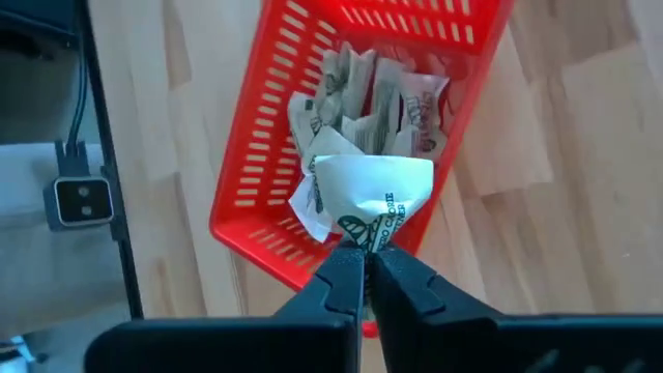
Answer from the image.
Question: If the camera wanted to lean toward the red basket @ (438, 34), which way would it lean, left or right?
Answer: right

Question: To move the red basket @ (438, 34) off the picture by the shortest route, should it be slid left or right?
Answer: right

